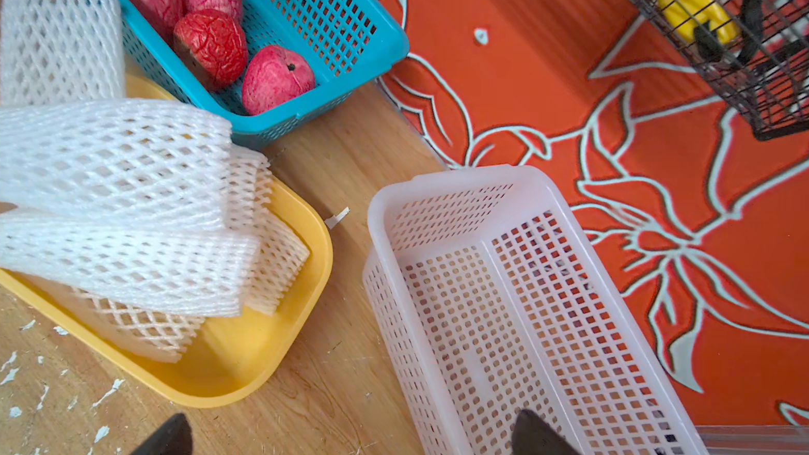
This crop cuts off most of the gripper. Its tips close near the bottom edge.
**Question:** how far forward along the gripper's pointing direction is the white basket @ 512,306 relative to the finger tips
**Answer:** approximately 29.3 centimetres

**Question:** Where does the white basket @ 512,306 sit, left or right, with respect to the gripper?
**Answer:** right

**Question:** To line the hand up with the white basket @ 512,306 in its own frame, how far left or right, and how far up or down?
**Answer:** right 19.8 centimetres, down 18.6 centimetres

